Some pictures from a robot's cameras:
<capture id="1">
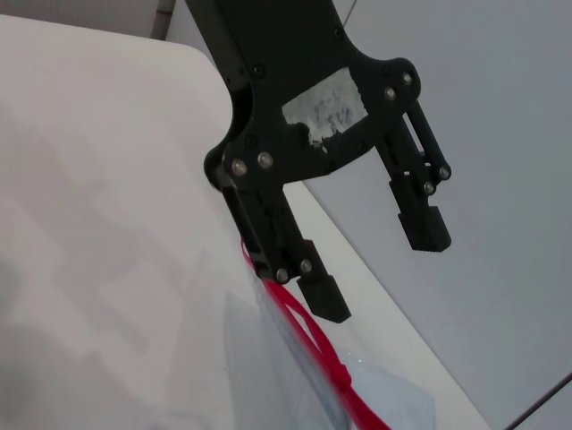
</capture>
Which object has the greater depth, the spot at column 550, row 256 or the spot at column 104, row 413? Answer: spot at column 550, row 256
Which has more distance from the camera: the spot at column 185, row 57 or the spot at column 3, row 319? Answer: spot at column 185, row 57
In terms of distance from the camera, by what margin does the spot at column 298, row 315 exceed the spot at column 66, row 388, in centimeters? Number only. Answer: 13.0
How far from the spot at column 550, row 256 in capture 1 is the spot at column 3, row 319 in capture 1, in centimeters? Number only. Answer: 38.7
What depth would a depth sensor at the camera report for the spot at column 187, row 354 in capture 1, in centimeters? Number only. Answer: 36.9
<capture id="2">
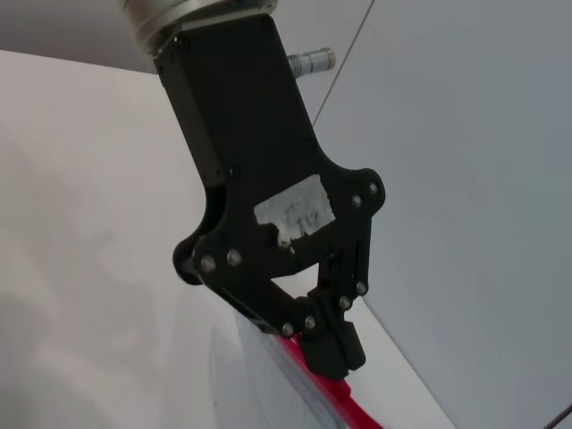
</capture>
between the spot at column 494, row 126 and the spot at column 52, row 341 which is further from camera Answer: spot at column 494, row 126
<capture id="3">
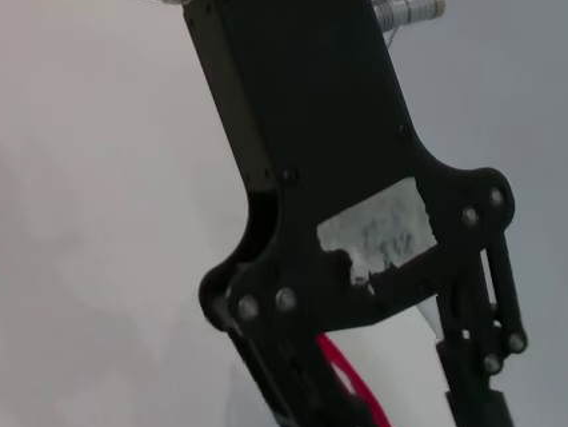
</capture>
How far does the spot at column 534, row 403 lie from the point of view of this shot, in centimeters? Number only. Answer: 51.9
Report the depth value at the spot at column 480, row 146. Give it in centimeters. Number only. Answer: 54.8
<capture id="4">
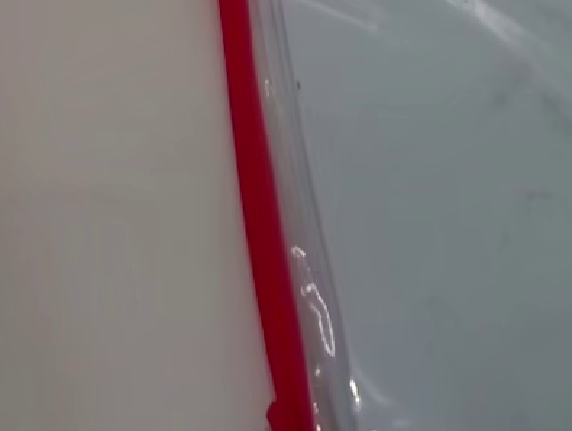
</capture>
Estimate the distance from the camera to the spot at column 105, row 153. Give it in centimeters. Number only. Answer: 22.7
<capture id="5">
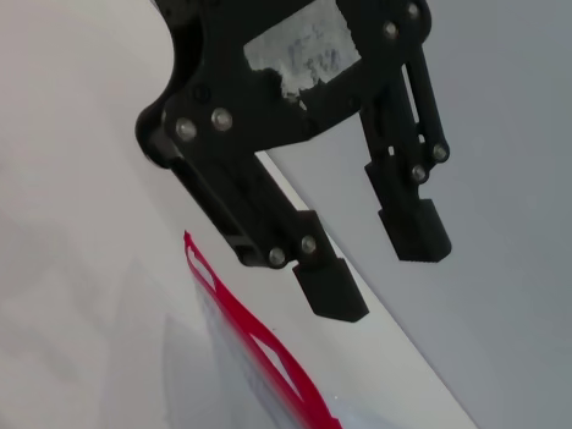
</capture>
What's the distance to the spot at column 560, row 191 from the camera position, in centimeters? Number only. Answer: 45.1
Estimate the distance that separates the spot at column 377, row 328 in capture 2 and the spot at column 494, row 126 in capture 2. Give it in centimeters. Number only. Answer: 22.9
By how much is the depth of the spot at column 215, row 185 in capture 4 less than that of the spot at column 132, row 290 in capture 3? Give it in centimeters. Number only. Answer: 22.2
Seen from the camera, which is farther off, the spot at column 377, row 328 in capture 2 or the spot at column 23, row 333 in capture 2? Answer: spot at column 377, row 328 in capture 2
